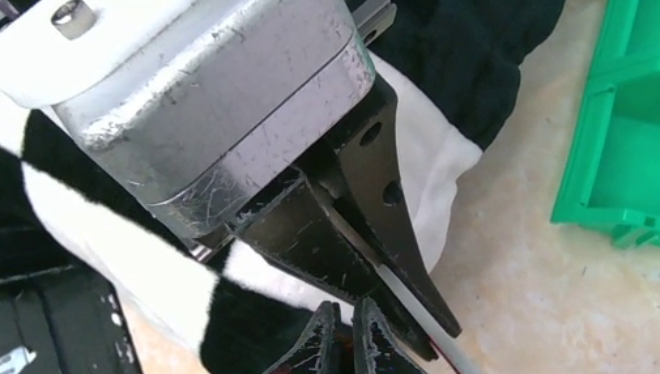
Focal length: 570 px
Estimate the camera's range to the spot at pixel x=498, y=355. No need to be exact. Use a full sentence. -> The spot at pixel x=498, y=355 is at a depth of 42 cm.
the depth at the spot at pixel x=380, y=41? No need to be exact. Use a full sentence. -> The distance from the camera to the spot at pixel x=380, y=41 is 32 cm.
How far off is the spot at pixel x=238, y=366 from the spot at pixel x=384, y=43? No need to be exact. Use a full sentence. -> Taking depth into account, the spot at pixel x=384, y=43 and the spot at pixel x=238, y=366 are 21 cm apart.
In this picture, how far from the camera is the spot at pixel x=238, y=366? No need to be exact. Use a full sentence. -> The z-distance from the camera to the spot at pixel x=238, y=366 is 33 cm.
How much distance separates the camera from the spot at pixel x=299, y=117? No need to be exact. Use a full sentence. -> In this image, the depth of the spot at pixel x=299, y=117 is roughly 8 cm.
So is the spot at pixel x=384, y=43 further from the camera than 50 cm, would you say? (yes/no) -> no
